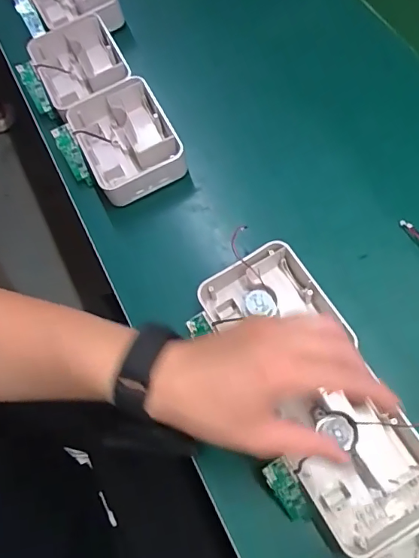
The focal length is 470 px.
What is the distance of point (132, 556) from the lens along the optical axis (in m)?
0.464

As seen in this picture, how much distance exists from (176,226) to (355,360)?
1.083 feet

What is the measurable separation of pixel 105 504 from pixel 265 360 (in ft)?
0.982

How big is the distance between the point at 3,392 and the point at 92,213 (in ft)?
0.862

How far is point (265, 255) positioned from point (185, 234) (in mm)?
161

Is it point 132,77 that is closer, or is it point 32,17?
point 132,77

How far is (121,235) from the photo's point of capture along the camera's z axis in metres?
0.587

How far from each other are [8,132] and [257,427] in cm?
148.8

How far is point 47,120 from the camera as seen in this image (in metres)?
0.594

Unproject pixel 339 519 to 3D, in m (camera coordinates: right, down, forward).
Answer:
(0.107, 0.198, 0.387)

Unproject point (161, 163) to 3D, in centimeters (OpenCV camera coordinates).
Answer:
(-5.1, -12.2, 49.7)

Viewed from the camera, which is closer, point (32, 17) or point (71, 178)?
point (71, 178)

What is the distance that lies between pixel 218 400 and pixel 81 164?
1.145ft

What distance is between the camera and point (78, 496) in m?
0.473

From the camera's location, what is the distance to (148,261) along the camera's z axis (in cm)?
61.5

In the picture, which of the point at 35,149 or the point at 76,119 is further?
the point at 35,149

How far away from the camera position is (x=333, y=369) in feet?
0.958

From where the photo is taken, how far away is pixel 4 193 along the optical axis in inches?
61.85

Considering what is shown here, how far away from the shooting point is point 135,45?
2.138 feet

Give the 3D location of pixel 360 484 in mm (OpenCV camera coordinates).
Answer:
(127, 173, 396)

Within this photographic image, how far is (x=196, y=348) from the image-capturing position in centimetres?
31.4

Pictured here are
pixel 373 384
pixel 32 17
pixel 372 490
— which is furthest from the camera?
pixel 32 17

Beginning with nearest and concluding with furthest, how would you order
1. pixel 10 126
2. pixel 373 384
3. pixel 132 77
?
pixel 373 384
pixel 132 77
pixel 10 126
